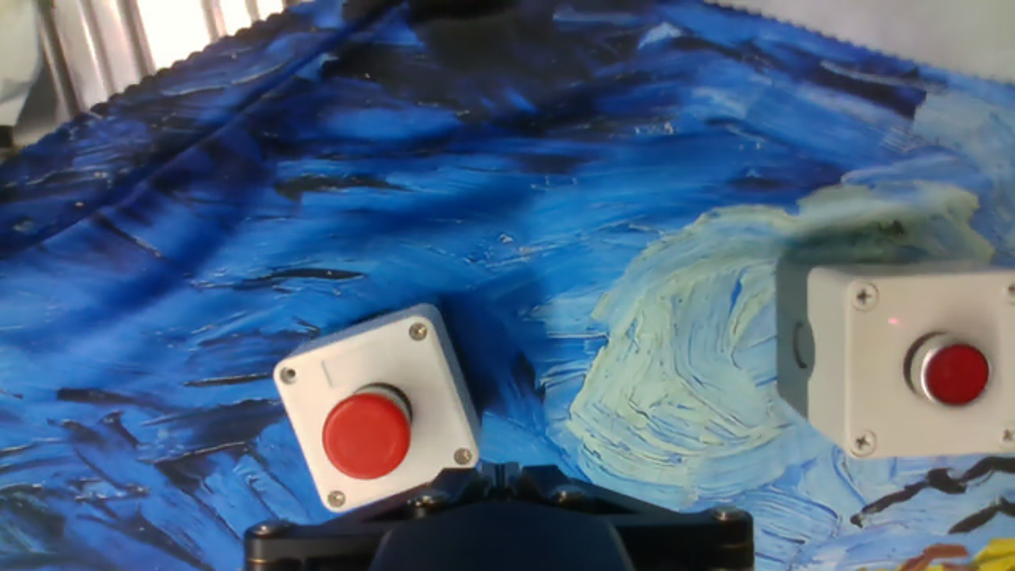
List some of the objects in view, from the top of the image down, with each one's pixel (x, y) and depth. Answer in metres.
1. white box red button: [904, 360]; 0.287 m
2. white box red button: [378, 408]; 0.280 m

